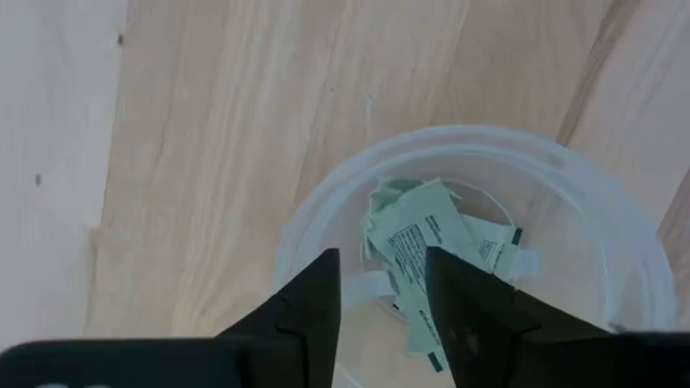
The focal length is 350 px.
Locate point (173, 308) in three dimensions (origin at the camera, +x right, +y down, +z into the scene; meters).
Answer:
(-0.087, 0.055, 0.173)

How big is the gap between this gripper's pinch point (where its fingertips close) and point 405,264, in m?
0.027

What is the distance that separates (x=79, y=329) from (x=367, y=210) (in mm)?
170

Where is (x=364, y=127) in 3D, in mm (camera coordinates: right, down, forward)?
(7, -28, 141)

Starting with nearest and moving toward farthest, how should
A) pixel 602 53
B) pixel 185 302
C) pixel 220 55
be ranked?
1. pixel 602 53
2. pixel 220 55
3. pixel 185 302

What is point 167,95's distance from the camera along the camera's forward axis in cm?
15.2

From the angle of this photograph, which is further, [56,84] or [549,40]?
[56,84]

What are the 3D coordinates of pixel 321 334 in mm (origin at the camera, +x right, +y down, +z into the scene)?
(-5, 29, 73)

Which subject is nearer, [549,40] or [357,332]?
[549,40]

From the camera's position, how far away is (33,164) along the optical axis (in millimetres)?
170

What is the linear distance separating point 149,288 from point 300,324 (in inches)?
5.69

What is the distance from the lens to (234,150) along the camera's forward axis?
0.499 feet

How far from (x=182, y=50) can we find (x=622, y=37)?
6.65 inches

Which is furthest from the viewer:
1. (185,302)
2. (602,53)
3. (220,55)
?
(185,302)

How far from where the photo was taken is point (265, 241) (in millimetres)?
158

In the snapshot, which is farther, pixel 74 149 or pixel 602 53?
pixel 74 149

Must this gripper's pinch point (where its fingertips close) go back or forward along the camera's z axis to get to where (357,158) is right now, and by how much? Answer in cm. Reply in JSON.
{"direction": "forward", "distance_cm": 3.4}

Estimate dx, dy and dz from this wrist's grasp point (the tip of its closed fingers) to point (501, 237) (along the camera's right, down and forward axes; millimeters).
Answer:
(49, -4, 25)

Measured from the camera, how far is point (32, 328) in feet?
0.622

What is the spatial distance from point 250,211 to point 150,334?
8.9 cm

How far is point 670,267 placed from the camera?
0.434 ft

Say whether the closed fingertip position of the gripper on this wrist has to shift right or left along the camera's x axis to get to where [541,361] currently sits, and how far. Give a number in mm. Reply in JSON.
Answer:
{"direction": "right", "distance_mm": 19}

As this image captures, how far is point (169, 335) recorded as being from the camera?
0.578ft

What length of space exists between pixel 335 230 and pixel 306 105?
53mm

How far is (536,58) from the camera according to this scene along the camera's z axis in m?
0.127

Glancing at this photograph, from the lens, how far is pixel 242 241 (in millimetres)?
160

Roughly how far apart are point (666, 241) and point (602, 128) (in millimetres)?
50
